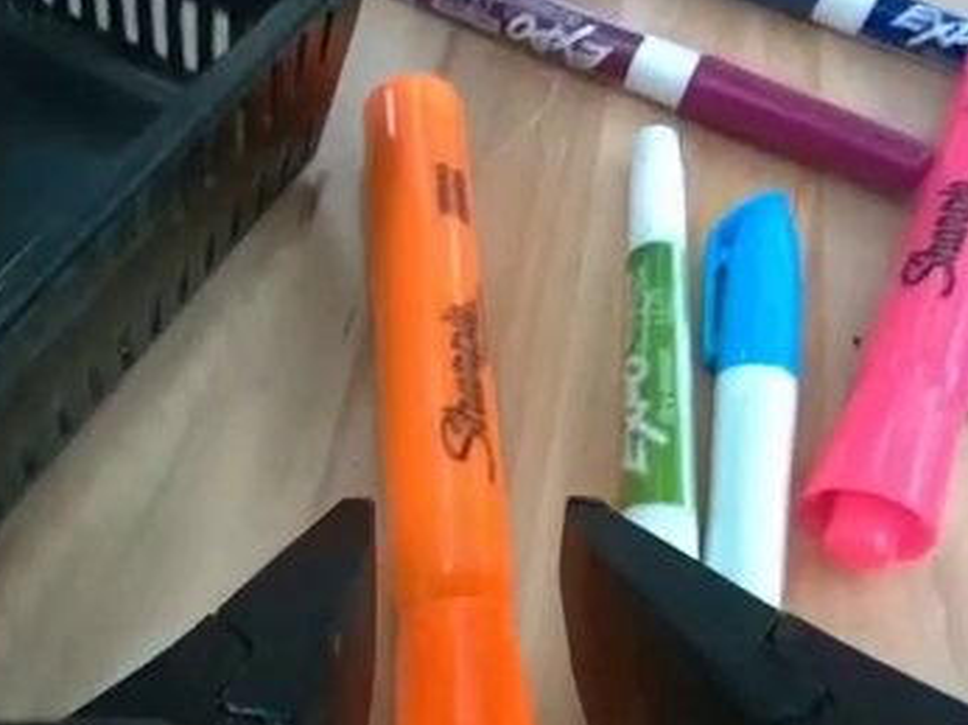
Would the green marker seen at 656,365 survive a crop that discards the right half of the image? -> No.
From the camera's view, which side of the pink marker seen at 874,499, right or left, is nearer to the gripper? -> Left.
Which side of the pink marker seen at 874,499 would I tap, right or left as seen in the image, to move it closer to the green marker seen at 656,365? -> Right.
